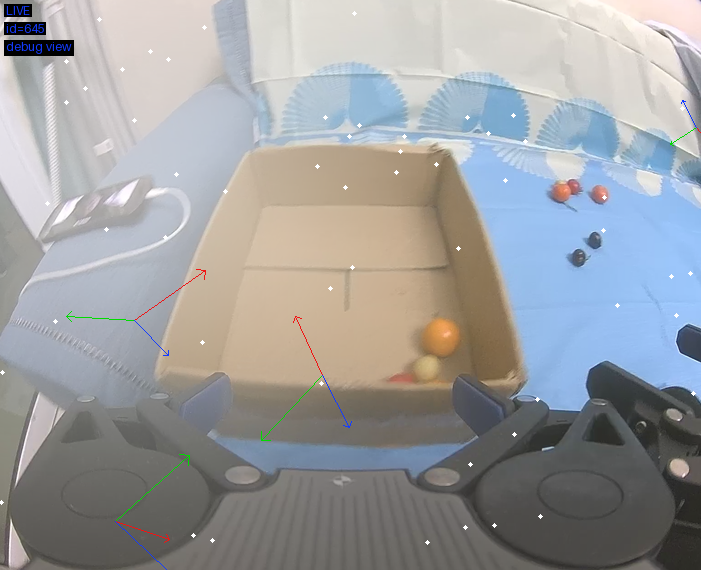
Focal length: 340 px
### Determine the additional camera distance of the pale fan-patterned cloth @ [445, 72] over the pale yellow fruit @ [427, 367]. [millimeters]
287 millimeters

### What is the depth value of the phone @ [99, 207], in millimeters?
301 millimeters

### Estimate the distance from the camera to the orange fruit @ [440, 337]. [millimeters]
315 millimeters

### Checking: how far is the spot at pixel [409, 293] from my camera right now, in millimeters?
396 millimeters

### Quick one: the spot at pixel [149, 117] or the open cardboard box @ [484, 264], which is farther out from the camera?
the spot at pixel [149, 117]

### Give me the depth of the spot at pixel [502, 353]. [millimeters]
252 millimeters

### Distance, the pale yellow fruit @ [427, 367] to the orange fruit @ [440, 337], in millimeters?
32 millimeters

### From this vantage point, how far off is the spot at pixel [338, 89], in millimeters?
621 millimeters

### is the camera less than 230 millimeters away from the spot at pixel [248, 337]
no

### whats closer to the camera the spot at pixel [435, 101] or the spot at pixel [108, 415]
the spot at pixel [108, 415]

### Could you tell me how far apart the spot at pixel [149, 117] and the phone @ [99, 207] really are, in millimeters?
759 millimeters

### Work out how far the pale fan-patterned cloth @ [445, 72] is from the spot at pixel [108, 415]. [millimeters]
758 millimeters

